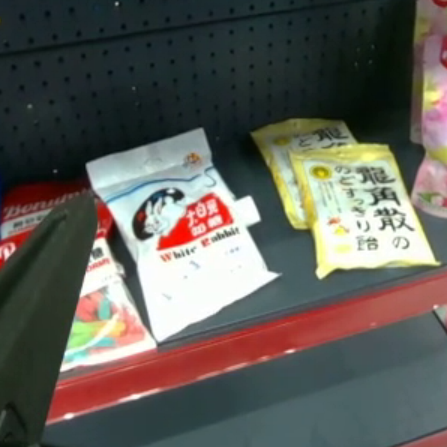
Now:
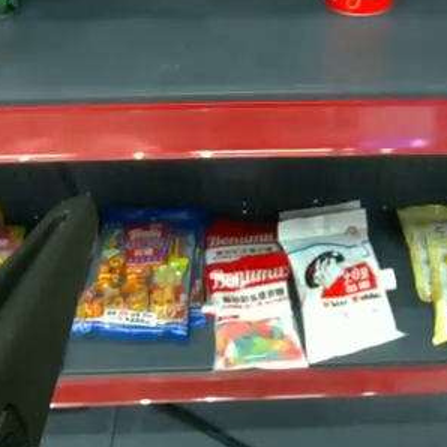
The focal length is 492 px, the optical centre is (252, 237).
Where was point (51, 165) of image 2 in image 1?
out of view
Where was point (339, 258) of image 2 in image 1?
[177, 195]
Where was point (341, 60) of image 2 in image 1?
out of view
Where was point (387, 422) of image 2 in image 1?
[300, 394]
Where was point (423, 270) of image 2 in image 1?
[292, 193]
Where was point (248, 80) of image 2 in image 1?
out of view
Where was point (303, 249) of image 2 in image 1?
[128, 193]
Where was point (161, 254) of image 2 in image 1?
out of view
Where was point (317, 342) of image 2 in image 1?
[160, 312]
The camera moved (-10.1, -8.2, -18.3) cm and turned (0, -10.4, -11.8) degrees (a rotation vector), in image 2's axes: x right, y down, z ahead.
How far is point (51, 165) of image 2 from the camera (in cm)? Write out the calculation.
Match in image 1: out of view, so can't triangulate
Depth ≈ 76.3 cm
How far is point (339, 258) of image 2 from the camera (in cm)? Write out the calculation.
Match in image 1: (177, 195)
Lens distortion: small
With the camera's turn undone = (177, 195) rotated by (0, 10.4, 11.8) degrees = (276, 190)
Shift in y = 190 - 258 = -68 px
Pixels from centre = 190 - 237 = -47 px
Depth = (focal length × move down - pixels from centre × move ahead) / shift = (492 × (-8.2) - (-47) × (-18.3)) / (-68) = (-4034.4 - 860.1) / (-68) = -4894.5 / (-68) = 72.0 cm
